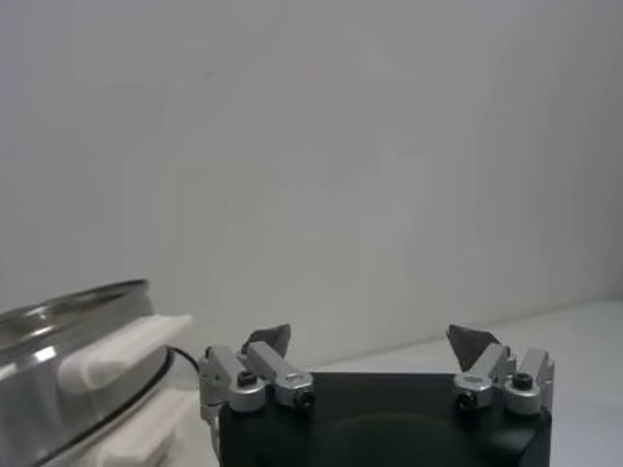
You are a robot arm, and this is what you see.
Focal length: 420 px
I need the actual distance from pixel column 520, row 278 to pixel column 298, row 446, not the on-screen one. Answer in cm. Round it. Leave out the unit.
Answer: 54
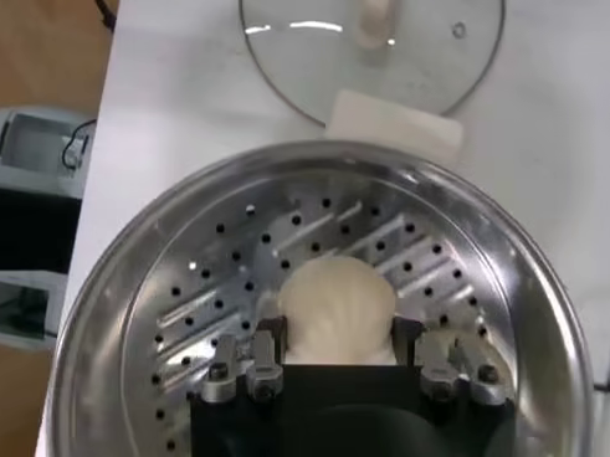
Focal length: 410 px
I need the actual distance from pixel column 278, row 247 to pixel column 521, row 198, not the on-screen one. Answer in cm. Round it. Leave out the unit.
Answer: 29
